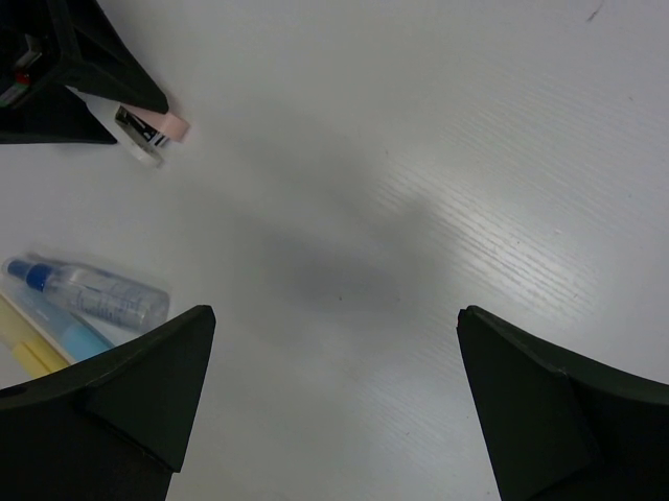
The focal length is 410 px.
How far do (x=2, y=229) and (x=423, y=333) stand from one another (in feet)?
1.164

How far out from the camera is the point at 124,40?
12.12 inches

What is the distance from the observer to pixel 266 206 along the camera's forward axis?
0.986ft

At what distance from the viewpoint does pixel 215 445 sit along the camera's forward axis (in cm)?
32.7

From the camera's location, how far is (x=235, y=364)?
0.317 m

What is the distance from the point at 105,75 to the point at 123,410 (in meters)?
0.213

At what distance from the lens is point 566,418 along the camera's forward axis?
0.261ft

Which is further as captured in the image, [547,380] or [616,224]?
[616,224]

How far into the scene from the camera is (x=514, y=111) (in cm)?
26.6

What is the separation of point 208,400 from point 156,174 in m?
0.181

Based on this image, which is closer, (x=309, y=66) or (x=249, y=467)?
(x=309, y=66)

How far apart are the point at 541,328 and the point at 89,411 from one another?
27.1cm

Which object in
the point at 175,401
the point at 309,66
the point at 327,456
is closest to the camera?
the point at 175,401

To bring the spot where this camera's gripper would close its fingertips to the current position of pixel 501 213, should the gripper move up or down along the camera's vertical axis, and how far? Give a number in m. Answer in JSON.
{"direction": "up", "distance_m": 0.050}

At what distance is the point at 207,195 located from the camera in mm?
308

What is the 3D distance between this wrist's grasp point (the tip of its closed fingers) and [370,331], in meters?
0.153

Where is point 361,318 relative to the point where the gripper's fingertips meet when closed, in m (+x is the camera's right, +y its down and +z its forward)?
(0.016, 0.024, 0.147)

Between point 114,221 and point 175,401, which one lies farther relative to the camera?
point 114,221

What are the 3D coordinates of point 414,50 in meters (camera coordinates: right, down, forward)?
(0.048, -0.138, 0.274)

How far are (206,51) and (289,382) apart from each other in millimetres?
253

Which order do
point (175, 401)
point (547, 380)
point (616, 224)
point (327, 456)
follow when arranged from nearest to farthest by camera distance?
point (547, 380) → point (175, 401) → point (616, 224) → point (327, 456)

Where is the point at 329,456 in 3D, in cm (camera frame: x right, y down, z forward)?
(-0.9, 15.3, 31.1)

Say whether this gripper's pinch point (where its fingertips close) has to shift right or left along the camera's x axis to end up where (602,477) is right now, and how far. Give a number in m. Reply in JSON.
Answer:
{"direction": "right", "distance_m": 0.047}

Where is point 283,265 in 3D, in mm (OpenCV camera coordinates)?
(-43, 7, 302)

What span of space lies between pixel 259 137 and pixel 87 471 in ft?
0.838

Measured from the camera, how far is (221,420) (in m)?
0.324

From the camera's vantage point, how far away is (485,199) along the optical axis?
0.900 ft
